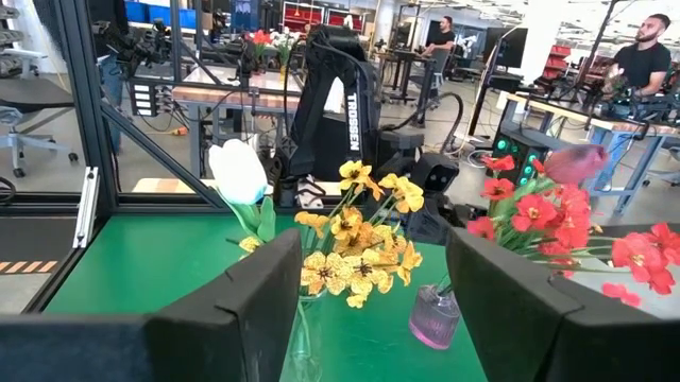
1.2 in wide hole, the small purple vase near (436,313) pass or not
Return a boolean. False
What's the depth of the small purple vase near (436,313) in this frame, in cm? Roughly 48.5 cm
